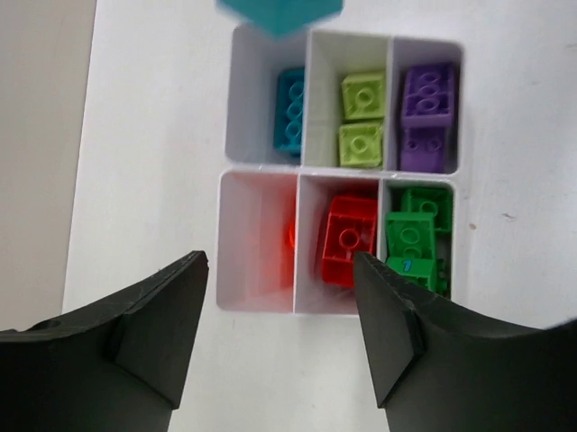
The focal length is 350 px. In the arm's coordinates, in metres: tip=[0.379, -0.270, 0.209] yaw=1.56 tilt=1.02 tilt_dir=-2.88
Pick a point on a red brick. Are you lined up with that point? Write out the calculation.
Red brick: pixel (347, 238)
Spot straight below the gripper: (340, 254)
Gap right in the image: about 0.003 m
Gap up in the image: about 0.011 m
Image right, in the arm's axes = (cos(yaw), sin(yaw)) = (cos(1.56), sin(1.56)) = (0.011, 1.000)
Image up, in the arm's axes = (-sin(yaw), cos(yaw)) = (-1.000, 0.011)
Move = gap right * image right + gap up * image up = 0.003 * (0.011, 1.000) + 0.011 * (-1.000, 0.011) = (-0.011, 0.003) m
New position = tip + move = (0.379, -0.270) + (-0.011, 0.003) = (0.368, -0.267) m
Distance to move = sqrt((-0.011)^2 + 0.003^2) = 0.011 m
Lined up (within 0.02 m)? 0.011 < 0.02, so yes
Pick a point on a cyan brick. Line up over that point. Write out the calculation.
Cyan brick: pixel (290, 121)
Spot straight below the gripper: (340, 254)
Gap right in the image: about -0.049 m
Gap up in the image: about 0.109 m
Image right, in the arm's axes = (cos(yaw), sin(yaw)) = (cos(1.56), sin(1.56)) = (0.011, 1.000)
Image up, in the arm's axes = (-sin(yaw), cos(yaw)) = (-1.000, 0.011)
Move = gap right * image right + gap up * image up = -0.049 * (0.011, 1.000) + 0.109 * (-1.000, 0.011) = (-0.110, -0.048) m
New position = tip + move = (0.379, -0.270) + (-0.110, -0.048) = (0.269, -0.318) m
Distance to move = sqrt((-0.110)^2 + (-0.048)^2) = 0.120 m
Lined up before moving (within 0.02 m)? 0.120 >= 0.02, so no
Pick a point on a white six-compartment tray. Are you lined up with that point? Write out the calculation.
White six-compartment tray: pixel (259, 278)
Spot straight below the gripper: (340, 254)
Gap right in the image: about -0.072 m
Gap up in the image: about -0.019 m
Image right, in the arm's axes = (cos(yaw), sin(yaw)) = (cos(1.56), sin(1.56)) = (0.011, 1.000)
Image up, in the arm's axes = (-sin(yaw), cos(yaw)) = (-1.000, 0.011)
Move = gap right * image right + gap up * image up = -0.072 * (0.011, 1.000) + (-0.019) * (-1.000, 0.011) = (0.018, -0.072) m
New position = tip + move = (0.379, -0.270) + (0.018, -0.072) = (0.397, -0.342) m
Distance to move = sqrt(0.018^2 + (-0.072)^2) = 0.074 m
Lined up (within 0.02 m)? 0.074 >= 0.02, so no
